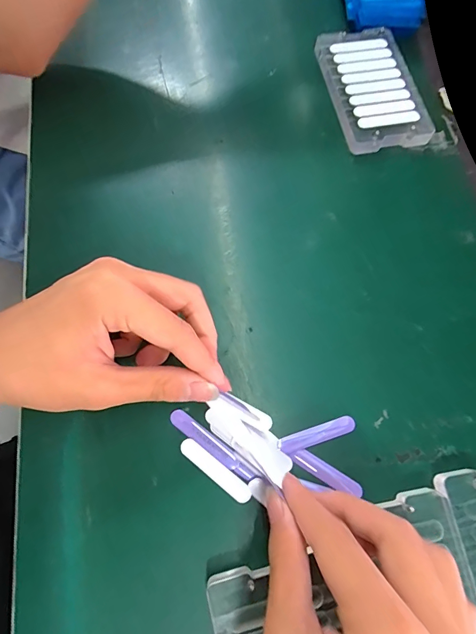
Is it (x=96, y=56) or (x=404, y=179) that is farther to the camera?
(x=96, y=56)

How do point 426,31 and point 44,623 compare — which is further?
point 426,31

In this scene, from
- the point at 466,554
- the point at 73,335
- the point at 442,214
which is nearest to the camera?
the point at 73,335

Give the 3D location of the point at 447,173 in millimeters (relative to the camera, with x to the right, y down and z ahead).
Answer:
(169, -116, 302)

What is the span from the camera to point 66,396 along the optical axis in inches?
7.44

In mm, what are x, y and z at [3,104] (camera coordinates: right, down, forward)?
(-262, -238, 418)

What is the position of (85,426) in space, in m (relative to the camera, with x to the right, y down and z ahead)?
(-0.095, 0.068, 0.232)

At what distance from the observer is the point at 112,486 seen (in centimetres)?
22.3

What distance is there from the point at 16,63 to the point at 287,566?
38.0cm

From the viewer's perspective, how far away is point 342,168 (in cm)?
30.1

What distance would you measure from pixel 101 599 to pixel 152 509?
0.051 m

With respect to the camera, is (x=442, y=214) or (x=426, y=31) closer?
(x=442, y=214)

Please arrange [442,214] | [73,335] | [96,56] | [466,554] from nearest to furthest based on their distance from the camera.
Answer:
[73,335] < [466,554] < [442,214] < [96,56]

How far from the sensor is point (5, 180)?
1.524 ft

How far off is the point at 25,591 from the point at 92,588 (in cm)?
3.5

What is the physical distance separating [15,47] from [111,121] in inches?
3.09

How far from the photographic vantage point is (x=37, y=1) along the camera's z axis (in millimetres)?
274

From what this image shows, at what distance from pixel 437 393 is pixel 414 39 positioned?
32.0 centimetres

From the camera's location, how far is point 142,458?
22.8 cm

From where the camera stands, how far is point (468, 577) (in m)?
0.205

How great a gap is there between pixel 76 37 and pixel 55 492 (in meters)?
0.385

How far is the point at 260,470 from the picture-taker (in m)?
0.224

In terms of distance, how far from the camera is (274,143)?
0.303 metres
